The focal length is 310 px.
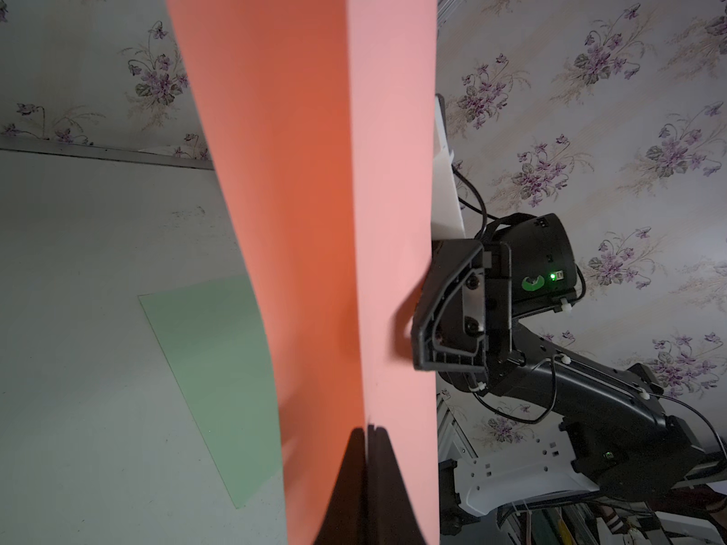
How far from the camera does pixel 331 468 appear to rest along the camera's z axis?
0.383 feet

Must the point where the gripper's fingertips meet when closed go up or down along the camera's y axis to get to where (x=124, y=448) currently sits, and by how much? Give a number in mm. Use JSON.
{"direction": "down", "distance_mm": 135}

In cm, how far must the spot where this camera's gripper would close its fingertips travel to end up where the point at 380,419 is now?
1.6

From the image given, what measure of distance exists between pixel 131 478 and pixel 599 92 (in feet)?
3.062

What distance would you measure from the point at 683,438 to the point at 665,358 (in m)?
0.415

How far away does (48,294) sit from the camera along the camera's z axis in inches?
14.56

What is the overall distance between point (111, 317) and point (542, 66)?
0.865 metres

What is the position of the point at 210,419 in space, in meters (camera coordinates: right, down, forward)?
(-0.208, 0.188, 0.423)

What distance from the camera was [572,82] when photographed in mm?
604

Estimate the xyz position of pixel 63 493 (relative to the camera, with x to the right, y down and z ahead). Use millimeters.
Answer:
(-289, 200, 304)

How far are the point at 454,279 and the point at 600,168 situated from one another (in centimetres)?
65.5

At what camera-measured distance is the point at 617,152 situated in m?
0.587

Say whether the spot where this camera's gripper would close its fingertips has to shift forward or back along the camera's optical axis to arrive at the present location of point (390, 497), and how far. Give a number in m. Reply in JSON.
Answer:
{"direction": "back", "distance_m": 0.028}

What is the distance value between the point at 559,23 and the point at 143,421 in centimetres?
94.2

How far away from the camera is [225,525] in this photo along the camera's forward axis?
37.9 centimetres

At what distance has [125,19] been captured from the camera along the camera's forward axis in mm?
415

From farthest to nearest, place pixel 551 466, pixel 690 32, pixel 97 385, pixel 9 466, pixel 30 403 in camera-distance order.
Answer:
pixel 690 32 > pixel 551 466 > pixel 97 385 > pixel 30 403 > pixel 9 466

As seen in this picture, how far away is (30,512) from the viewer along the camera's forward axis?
286 millimetres

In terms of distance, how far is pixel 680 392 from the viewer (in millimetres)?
592

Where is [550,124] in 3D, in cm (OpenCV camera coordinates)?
(39.8, -29.5, 63.4)

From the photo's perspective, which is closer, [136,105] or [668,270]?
[136,105]

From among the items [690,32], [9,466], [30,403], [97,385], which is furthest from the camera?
[690,32]

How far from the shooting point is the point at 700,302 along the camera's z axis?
559 mm

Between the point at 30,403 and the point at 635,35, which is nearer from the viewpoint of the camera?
the point at 30,403

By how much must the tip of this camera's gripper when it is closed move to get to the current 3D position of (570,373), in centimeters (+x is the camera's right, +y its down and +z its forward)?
(19.8, 4.2, 19.7)

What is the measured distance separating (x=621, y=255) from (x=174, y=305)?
825 mm

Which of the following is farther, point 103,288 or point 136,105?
point 136,105
